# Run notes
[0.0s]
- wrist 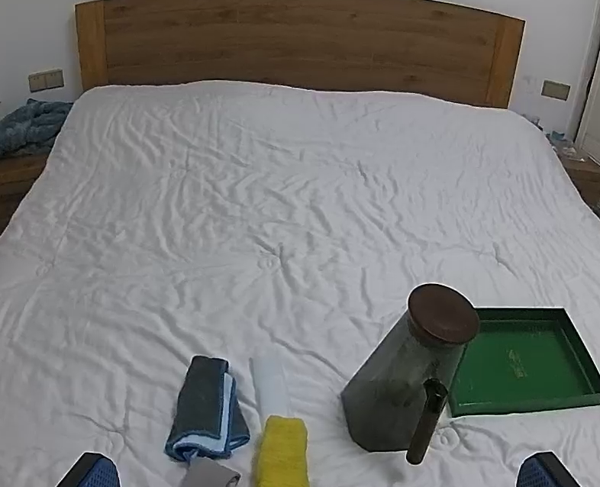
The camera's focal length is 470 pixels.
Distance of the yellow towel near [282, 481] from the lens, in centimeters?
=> 49.5 centimeters
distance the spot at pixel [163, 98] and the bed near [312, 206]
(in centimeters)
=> 70.4 centimeters
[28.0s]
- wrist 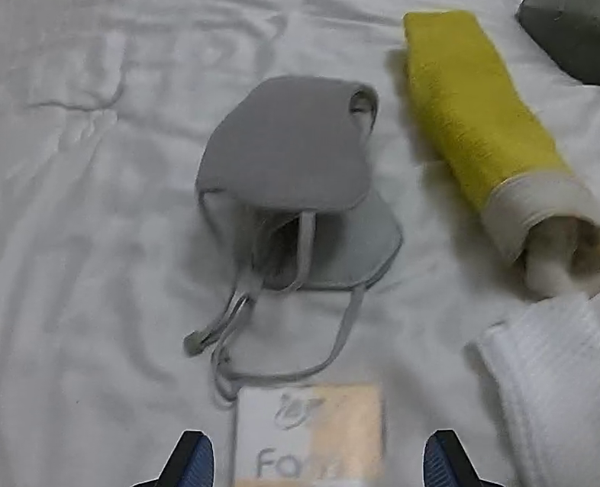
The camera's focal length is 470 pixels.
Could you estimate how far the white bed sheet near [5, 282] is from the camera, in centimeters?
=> 21.5 centimeters
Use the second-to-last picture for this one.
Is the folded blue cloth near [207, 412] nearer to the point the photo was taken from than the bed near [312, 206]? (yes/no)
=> Yes
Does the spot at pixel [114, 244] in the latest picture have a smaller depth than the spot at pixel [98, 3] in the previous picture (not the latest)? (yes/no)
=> Yes
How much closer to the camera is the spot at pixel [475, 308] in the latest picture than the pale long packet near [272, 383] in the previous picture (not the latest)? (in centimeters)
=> 47.6 centimeters
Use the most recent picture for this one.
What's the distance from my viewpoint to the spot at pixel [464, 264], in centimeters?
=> 19.0 centimeters
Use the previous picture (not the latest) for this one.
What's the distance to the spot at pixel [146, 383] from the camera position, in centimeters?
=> 63.4 centimeters
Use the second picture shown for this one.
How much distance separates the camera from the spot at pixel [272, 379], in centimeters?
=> 17.4 centimeters
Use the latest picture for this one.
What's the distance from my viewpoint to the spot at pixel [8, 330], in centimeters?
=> 19.9 centimeters
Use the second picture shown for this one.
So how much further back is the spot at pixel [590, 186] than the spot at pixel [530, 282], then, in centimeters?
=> 3.1 centimeters
